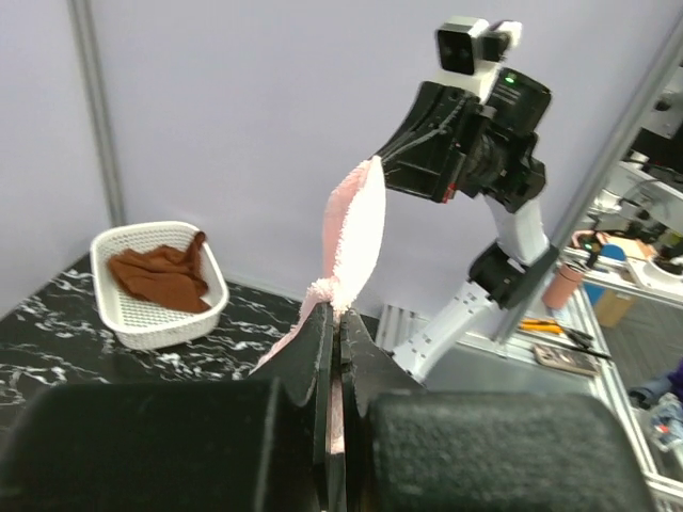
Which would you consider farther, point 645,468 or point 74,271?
point 74,271

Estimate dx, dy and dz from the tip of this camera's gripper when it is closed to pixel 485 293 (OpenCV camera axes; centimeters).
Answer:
(23.5, 3.6, 53.2)

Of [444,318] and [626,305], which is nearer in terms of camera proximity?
[444,318]

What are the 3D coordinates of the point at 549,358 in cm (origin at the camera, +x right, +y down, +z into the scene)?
(48.8, 23.5, 98.0)

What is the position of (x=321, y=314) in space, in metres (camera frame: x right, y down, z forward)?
(-0.007, 0.017, 0.129)

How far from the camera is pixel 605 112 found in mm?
709

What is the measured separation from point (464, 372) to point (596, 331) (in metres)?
0.42

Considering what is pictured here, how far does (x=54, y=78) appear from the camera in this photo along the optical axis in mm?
800

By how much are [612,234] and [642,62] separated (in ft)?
2.05

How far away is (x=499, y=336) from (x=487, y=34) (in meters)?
0.80

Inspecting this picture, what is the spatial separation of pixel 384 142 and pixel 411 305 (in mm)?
423

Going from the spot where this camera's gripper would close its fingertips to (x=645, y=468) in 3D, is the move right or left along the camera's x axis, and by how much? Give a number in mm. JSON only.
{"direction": "right", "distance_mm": 24}

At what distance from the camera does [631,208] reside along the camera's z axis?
1.01m

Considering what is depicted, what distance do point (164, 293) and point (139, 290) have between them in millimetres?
53

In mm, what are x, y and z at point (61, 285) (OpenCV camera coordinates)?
(-634, 57, 926)

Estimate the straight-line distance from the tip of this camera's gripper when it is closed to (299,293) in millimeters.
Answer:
900

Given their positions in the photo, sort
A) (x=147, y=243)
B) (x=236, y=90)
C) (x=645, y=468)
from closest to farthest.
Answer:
(x=645, y=468) → (x=236, y=90) → (x=147, y=243)

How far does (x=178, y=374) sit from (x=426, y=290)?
58.1cm

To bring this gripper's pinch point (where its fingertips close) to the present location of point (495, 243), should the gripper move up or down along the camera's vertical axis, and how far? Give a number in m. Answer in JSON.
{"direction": "up", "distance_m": 0.047}

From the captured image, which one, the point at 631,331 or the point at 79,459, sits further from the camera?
the point at 631,331

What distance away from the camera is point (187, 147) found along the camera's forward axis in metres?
0.93

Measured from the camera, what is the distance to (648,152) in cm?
87.2

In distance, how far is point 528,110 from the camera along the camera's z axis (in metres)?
0.42

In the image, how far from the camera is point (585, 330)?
1.08m

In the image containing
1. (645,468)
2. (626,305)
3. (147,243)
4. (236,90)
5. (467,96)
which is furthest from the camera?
(626,305)

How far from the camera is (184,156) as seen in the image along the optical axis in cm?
94.5

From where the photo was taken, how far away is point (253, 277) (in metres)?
1.08
